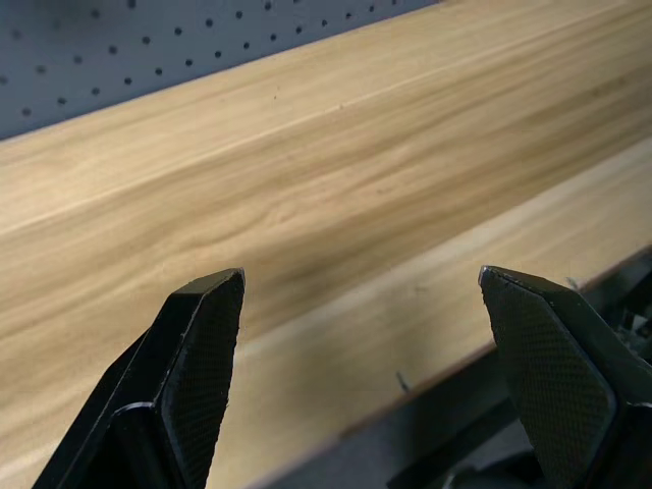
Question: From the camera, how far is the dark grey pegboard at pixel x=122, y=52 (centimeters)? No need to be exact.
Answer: 29 cm or so.

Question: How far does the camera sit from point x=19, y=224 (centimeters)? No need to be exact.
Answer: That's 23 cm.

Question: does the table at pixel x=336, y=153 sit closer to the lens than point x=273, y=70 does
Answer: yes

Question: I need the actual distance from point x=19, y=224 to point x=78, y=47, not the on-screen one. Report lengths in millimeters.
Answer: About 137 mm.

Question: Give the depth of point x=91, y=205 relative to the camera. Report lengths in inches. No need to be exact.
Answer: About 9 in from the camera.

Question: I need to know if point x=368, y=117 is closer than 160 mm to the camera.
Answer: no

